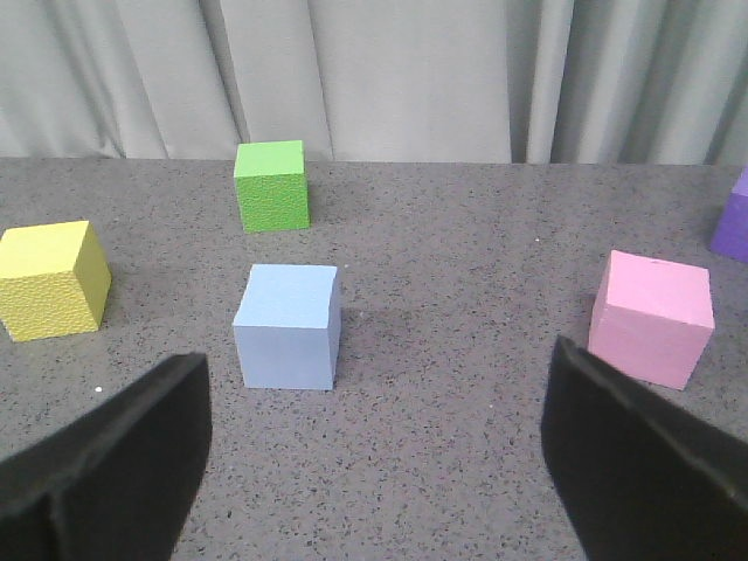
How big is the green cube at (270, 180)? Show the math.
True size ~ 8.1 cm
Edge pixels: (267, 143), (274, 229)
Size in the image = sqrt((274 - 267)**2 + (229 - 143)**2) = 86 px
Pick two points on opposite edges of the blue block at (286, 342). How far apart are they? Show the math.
True size ~ 8.3 cm
Edge pixels: (286, 265), (286, 388)
Size in the image = 388 - 265 = 123 px
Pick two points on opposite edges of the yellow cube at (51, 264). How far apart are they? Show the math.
True size ~ 8.4 cm
Edge pixels: (47, 224), (59, 335)
Size in the image = sqrt((59 - 47)**2 + (335 - 224)**2) = 112 px
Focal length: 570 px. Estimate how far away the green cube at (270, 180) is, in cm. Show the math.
Depth = focal length * true size / size in the image = 570 * 8.1 / 86 = 53.7 cm
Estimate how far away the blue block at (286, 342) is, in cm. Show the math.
Depth = focal length * true size / size in the image = 570 * 8.3 / 123 = 38.5 cm
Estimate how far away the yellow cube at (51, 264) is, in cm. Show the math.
Depth = focal length * true size / size in the image = 570 * 8.4 / 112 = 42.8 cm
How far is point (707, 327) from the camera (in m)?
0.349
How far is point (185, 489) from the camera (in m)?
0.095
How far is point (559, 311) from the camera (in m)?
0.447
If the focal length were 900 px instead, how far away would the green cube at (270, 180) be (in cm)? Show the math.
Depth = focal length * true size / size in the image = 900 * 8.1 / 86 = 84.8 cm
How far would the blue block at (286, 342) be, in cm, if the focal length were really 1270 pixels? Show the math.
Depth = focal length * true size / size in the image = 1270 * 8.3 / 123 = 85.7 cm
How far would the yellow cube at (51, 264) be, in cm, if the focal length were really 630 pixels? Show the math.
Depth = focal length * true size / size in the image = 630 * 8.4 / 112 = 47.2 cm
